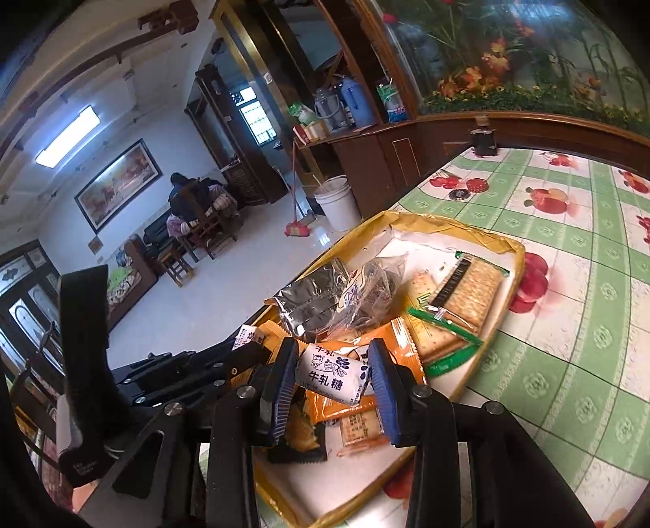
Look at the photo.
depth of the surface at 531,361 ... 14.2 cm.
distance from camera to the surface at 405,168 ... 135.2 cm.
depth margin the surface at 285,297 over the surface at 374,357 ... 13.7 cm.
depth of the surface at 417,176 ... 137.0 cm.
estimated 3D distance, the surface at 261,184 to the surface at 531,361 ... 388.8 cm.
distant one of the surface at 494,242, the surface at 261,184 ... The surface at 261,184.
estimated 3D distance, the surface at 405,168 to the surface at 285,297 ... 139.3 cm.
